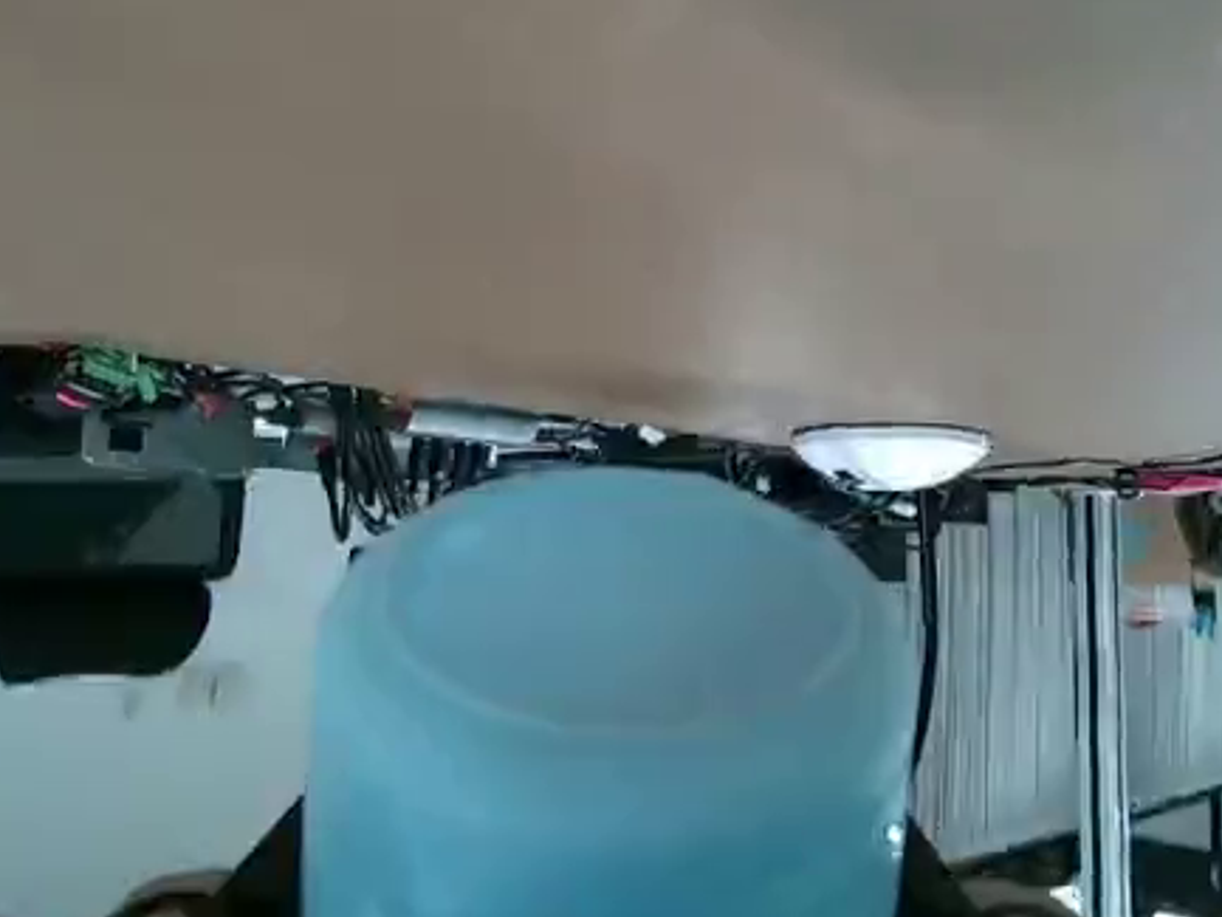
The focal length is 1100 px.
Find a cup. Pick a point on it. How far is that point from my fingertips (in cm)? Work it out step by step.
Where the fingertips would meet: pixel (613, 794), depth ≈ 15.6 cm
Cup: pixel (608, 791), depth ≈ 9.1 cm
Forward = object depth - fingertip depth = 9.1 - 15.6 = -6.5 cm
Right of the fingertips ≈ 0.3 cm
Down from the fingertips ≈ -2.1 cm
Total distance = sqrt(forward^2 + right^2 + down^2) = sqrt((-6.5)^2 + 0.3^2 + (-2.1)^2) = 6.8 cm
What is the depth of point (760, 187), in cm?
26.8
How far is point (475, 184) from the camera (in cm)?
27.2
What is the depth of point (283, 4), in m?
0.183
